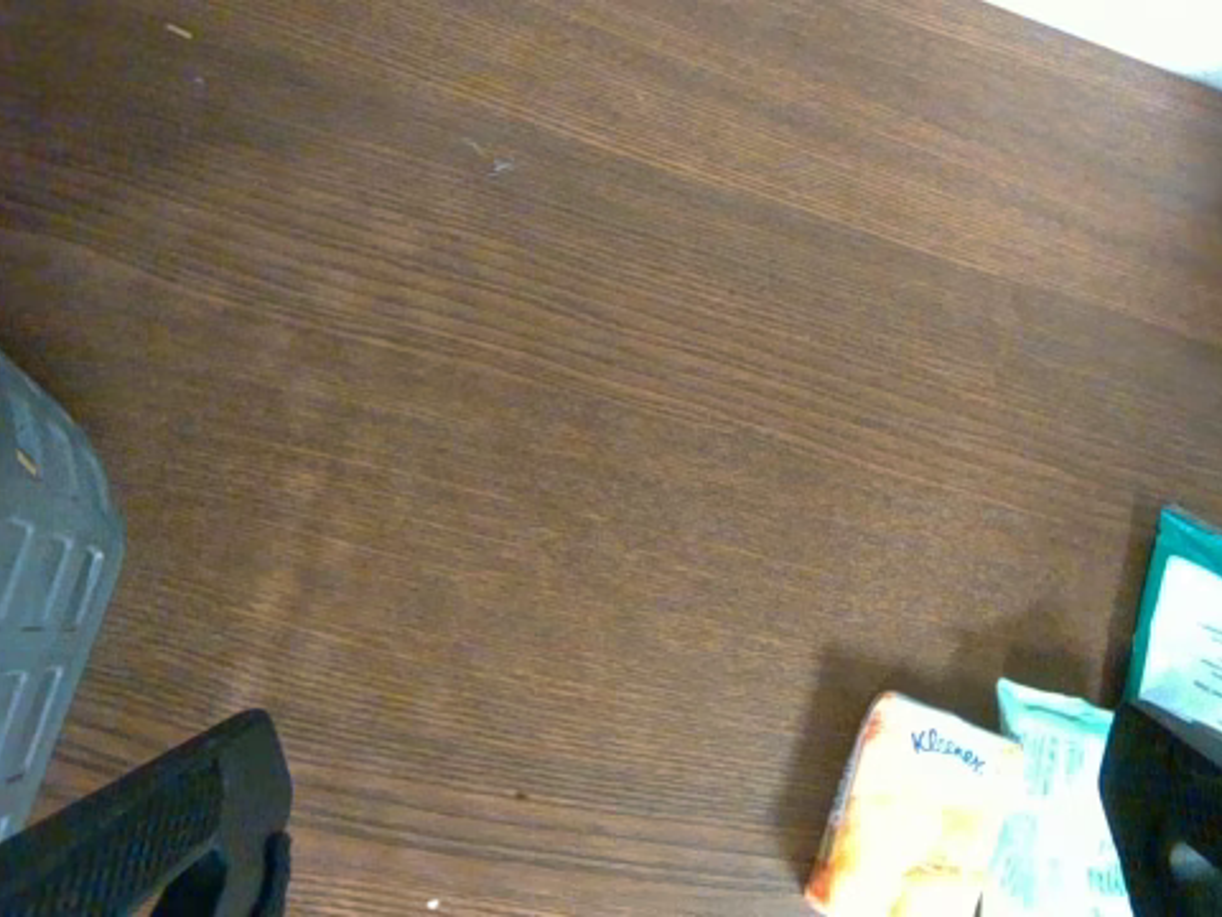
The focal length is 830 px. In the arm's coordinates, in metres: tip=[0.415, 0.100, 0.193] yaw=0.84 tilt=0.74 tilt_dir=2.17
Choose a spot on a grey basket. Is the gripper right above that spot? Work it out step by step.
Grey basket: at (3, 533)
Going straight down, the gripper lands at: (571, 704)
Offset right in the picture ≈ -0.136 m
Offset up in the picture ≈ 0.038 m
Picture right, in the arm's axes = (cos(yaw), sin(yaw)) = (cos(0.84), sin(0.84)) = (0.667, 0.745)
Picture up, in the arm's axes = (-sin(yaw), cos(yaw)) = (-0.745, 0.667)
Move = offset right × picture right + offset up × picture up = -0.136 × (0.667, 0.745) + 0.038 × (-0.745, 0.667) = (-0.119, -0.076) m
Goal = tip + move = (0.415, 0.100) + (-0.119, -0.076) = (0.296, 0.024) m
Distance to move = √((-0.119)² + (-0.076)²) = 0.141 m
Lined up (within 0.02 m)? 0.141 ≥ 0.02, so no
